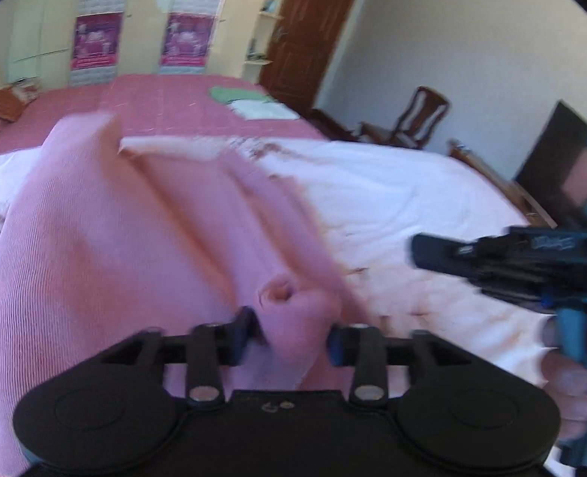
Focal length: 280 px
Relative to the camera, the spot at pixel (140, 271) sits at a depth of 14.6 centimeters.
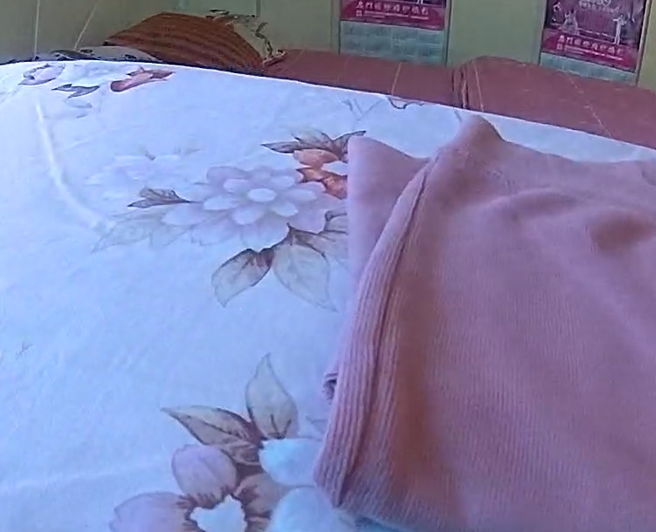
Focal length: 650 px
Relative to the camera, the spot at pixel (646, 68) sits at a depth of 218.4 centimeters.
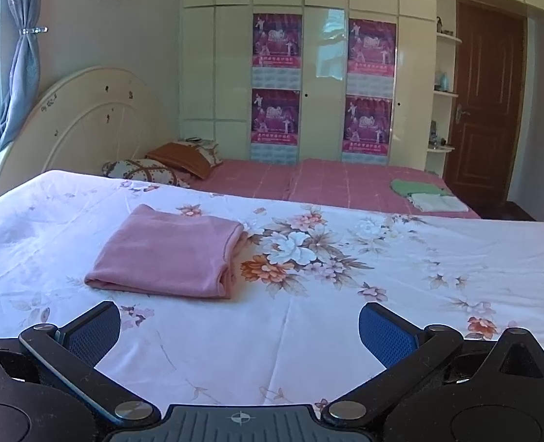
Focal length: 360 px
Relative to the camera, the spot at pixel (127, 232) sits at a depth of 65.2 centimeters.
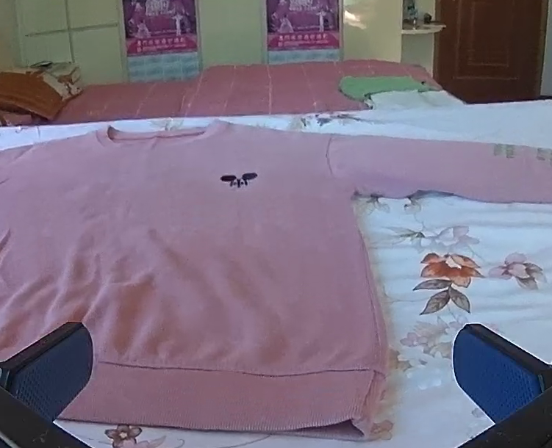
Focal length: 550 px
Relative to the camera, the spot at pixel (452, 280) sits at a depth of 41.2 centimeters.
